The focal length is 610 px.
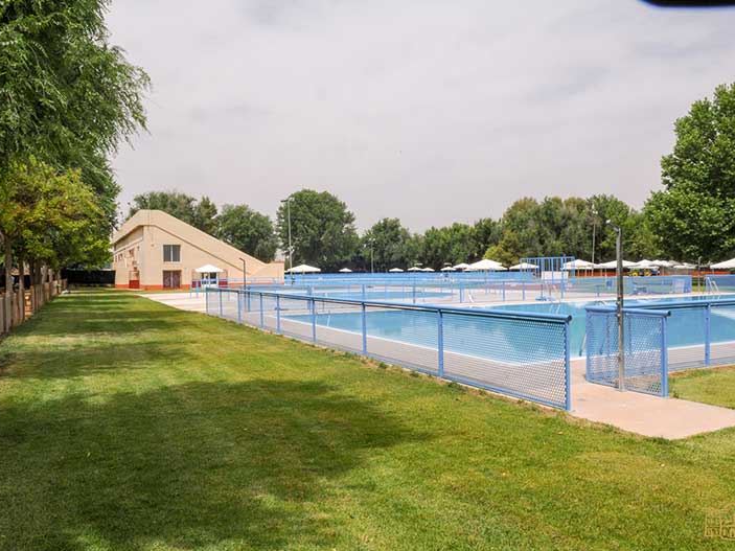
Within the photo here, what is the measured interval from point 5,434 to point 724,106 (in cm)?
5792

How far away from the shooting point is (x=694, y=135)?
2056 inches

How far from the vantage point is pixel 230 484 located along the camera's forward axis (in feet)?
16.7

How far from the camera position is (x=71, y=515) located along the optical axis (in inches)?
176

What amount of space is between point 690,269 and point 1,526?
81.9 m

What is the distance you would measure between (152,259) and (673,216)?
177 feet

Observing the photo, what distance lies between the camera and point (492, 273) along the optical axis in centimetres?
6725

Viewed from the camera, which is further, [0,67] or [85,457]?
[0,67]

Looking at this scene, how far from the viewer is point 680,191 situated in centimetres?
5139

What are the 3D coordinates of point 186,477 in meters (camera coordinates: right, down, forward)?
(-1.57, 1.75, 5.31)

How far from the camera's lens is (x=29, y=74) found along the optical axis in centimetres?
1210

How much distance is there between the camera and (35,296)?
2934cm

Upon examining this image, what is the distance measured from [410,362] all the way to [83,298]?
129 feet

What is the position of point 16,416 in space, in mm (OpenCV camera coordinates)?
(-4415, 1775, 7704)

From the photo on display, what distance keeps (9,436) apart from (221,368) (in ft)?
16.1

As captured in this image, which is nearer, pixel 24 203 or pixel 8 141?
pixel 8 141

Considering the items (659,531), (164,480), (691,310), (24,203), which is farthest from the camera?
(24,203)

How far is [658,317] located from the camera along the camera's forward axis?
8345 mm

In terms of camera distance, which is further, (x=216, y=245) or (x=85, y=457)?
(x=216, y=245)

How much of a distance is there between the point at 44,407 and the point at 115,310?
945 inches

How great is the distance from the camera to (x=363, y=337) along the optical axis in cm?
1259

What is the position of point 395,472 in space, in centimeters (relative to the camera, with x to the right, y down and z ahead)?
(25, 171, 534)

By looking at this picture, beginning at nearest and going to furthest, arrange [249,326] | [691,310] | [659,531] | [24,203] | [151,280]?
[659,531]
[691,310]
[249,326]
[24,203]
[151,280]
